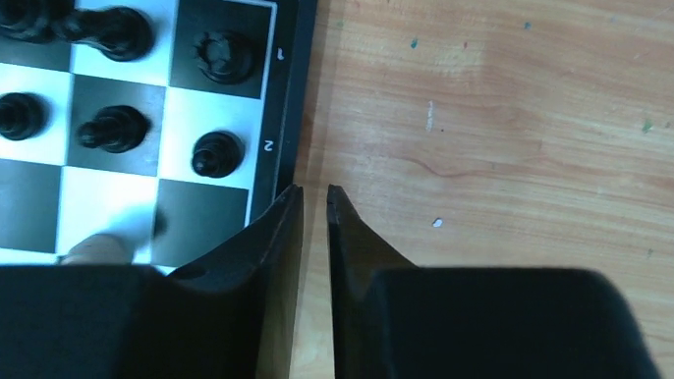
Straight-line range from the fingertips to the board at pixel x=18, y=197: 4.0 in.
